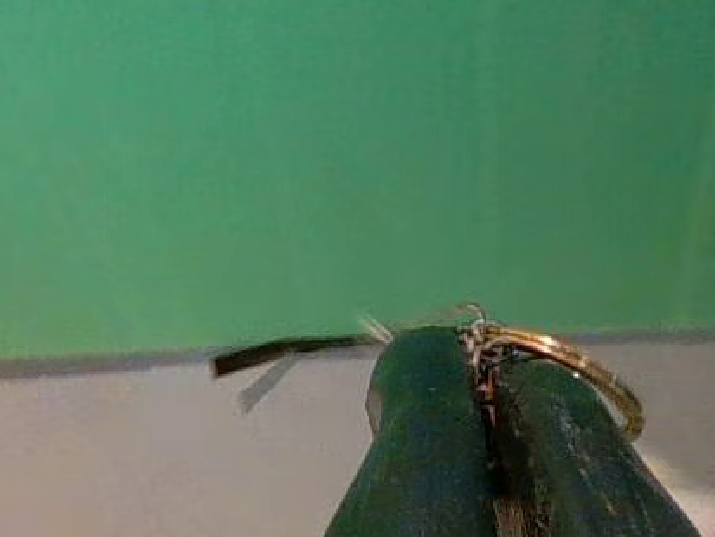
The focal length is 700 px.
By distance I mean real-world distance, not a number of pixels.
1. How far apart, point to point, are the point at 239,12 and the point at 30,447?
About 41.5 cm.
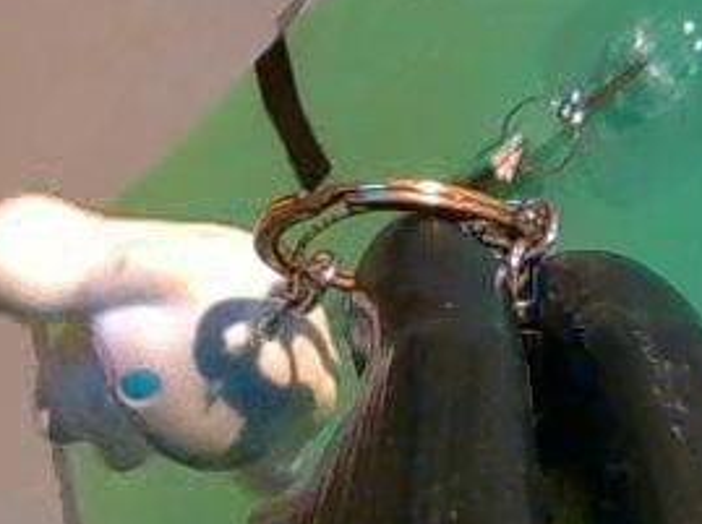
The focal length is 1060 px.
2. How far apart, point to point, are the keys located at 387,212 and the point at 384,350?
About 3.2 cm.
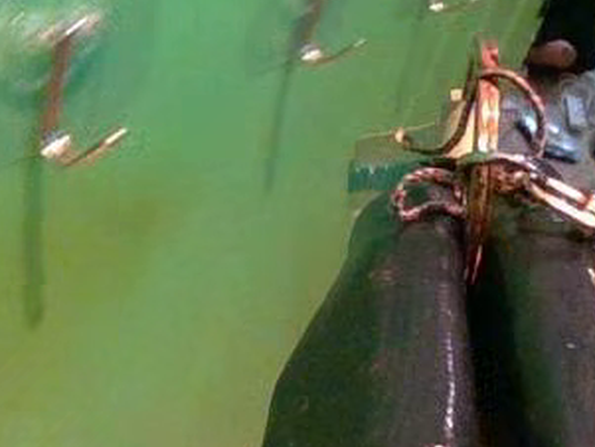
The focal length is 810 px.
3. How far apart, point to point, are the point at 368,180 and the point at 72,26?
About 6.0 cm.
